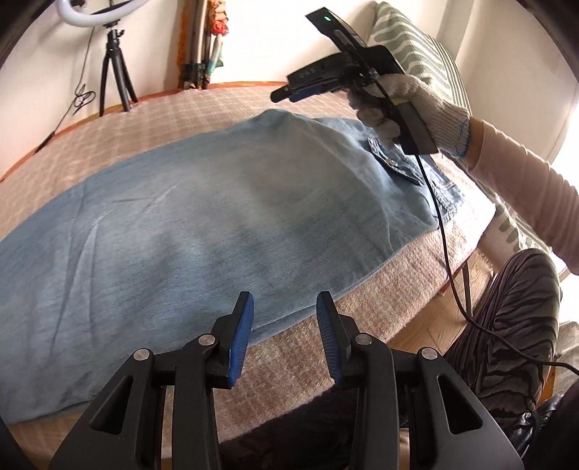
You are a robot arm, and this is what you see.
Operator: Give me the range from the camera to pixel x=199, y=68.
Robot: Approx. 35.4 cm
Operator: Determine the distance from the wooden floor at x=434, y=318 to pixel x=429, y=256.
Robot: Approx. 67.4 cm
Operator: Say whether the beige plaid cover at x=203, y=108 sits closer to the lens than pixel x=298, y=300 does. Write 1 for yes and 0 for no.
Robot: 0
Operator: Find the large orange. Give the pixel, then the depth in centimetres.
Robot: I can't see the large orange here.
